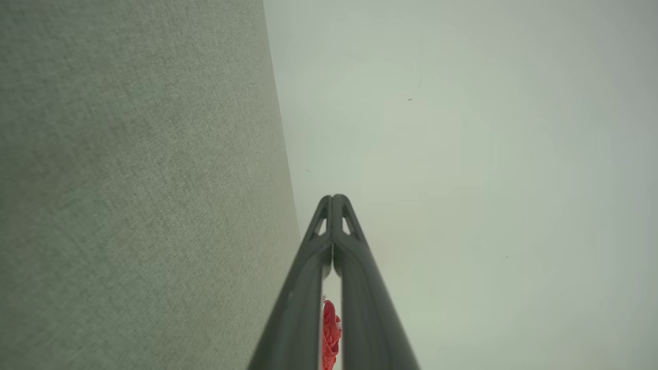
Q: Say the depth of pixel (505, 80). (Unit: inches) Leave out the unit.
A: 13.7
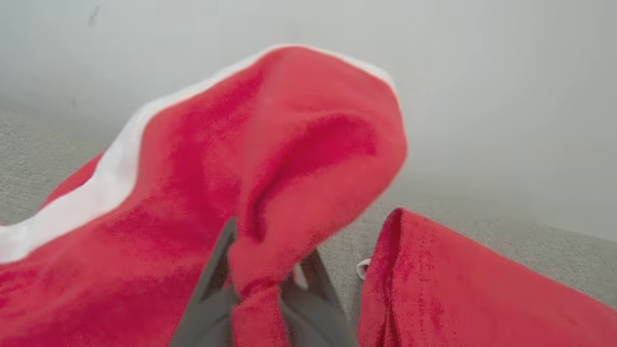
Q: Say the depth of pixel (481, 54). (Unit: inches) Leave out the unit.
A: 14.9
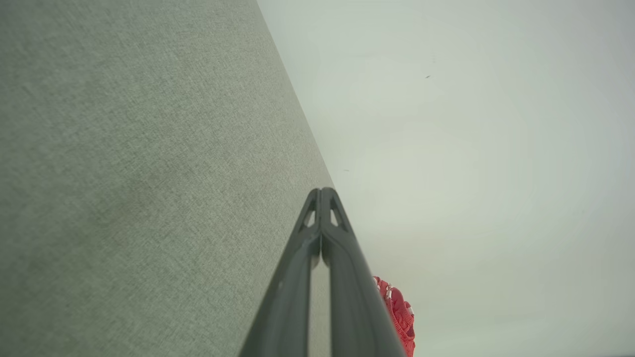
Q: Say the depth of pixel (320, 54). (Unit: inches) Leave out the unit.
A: 17.8
